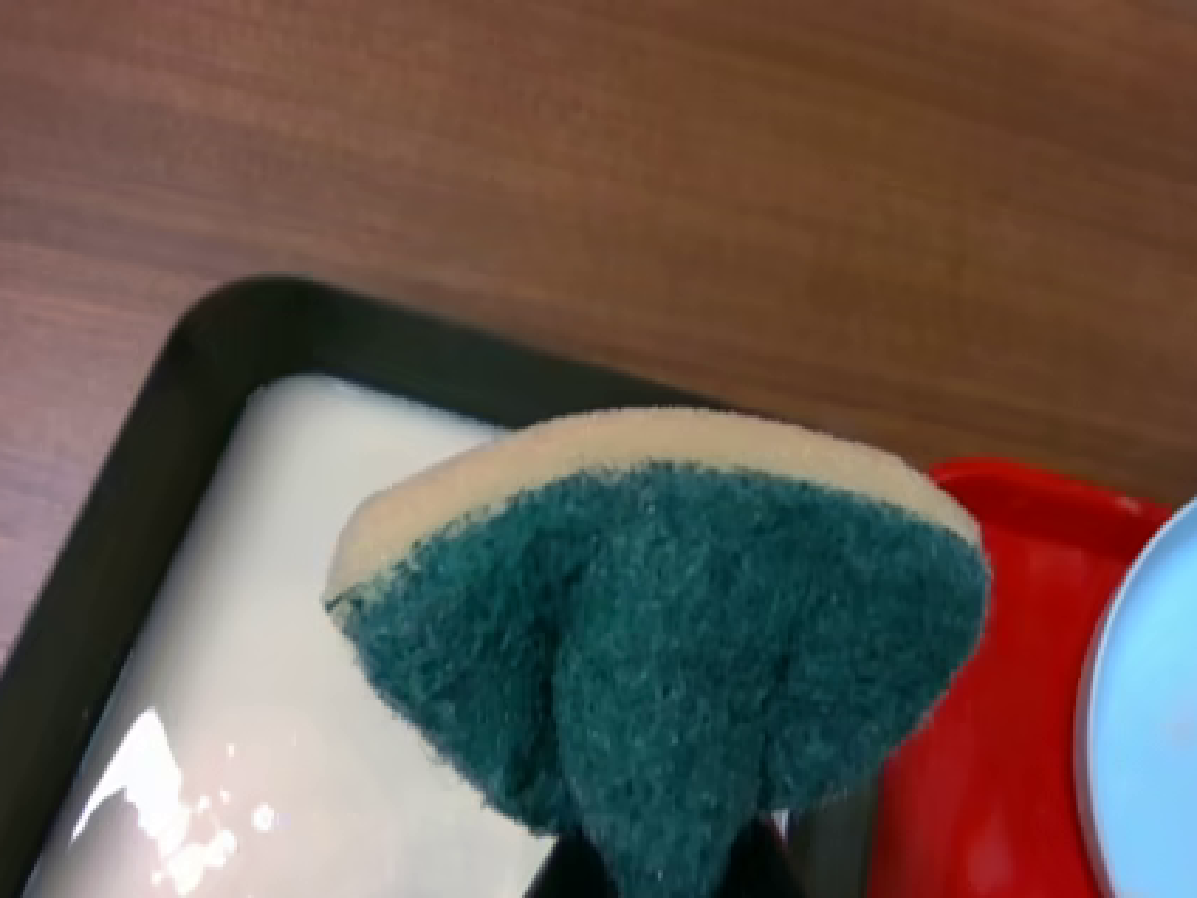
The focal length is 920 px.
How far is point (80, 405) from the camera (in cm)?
24.6
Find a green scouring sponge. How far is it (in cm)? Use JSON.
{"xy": [659, 602], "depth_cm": 7.4}
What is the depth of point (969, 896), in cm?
24.5
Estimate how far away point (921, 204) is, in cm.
33.4
